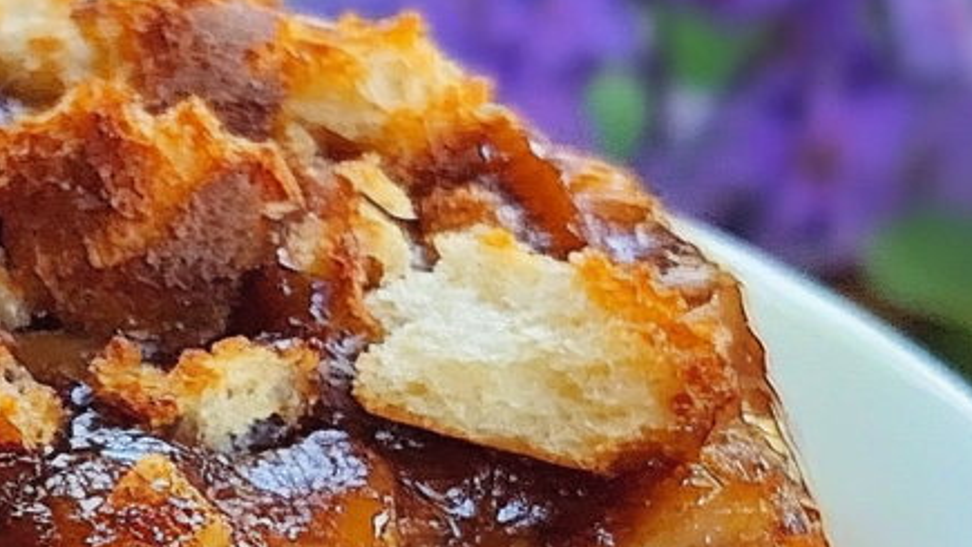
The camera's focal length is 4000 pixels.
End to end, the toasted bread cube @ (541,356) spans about 0.021 meters.
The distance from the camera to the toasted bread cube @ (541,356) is 0.234 meters.
